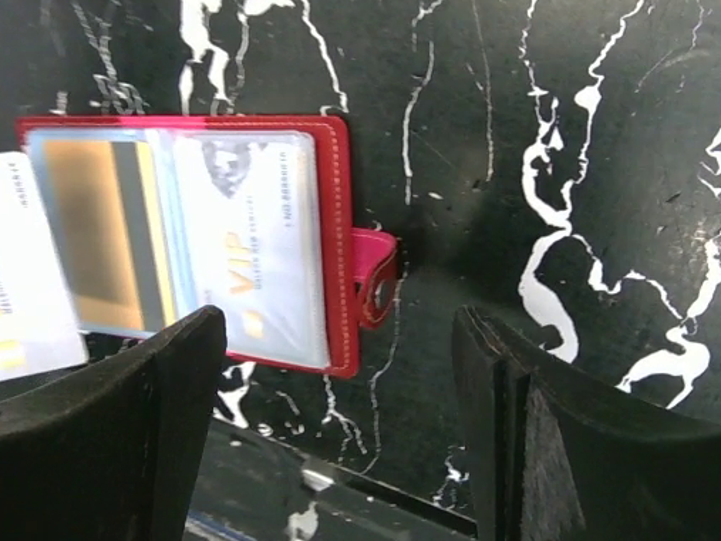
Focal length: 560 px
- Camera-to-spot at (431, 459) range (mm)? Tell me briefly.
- It's roughly 235 mm from the lens.
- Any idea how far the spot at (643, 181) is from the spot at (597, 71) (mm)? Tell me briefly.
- The distance is about 36 mm.
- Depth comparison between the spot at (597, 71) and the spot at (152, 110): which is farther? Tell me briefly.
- Farther: the spot at (152, 110)
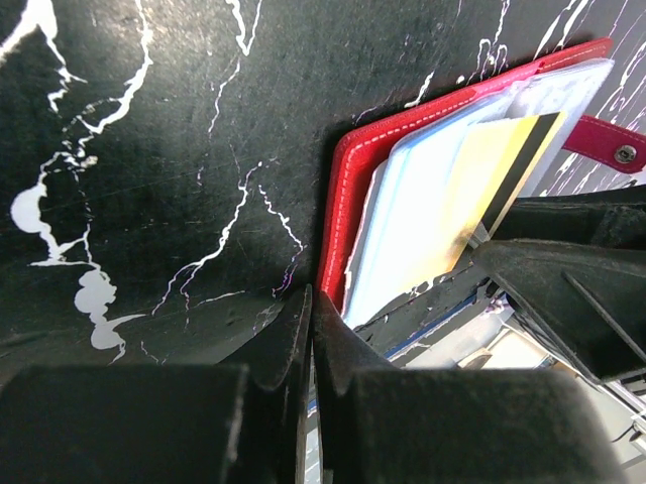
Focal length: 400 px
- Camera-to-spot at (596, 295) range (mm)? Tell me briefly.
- It's roughly 164 mm from the lens.
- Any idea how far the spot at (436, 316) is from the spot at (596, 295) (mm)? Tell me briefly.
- The distance is about 174 mm.
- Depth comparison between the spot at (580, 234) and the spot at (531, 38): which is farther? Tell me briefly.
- Farther: the spot at (580, 234)
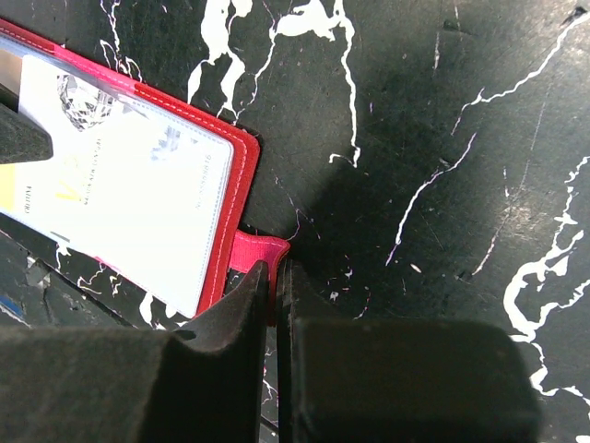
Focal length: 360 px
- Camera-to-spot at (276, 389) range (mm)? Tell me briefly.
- It's roughly 191 mm from the lens.
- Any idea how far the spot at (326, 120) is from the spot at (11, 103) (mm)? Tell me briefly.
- The distance is about 132 mm.
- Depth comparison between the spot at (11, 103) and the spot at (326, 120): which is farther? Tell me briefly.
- Farther: the spot at (11, 103)
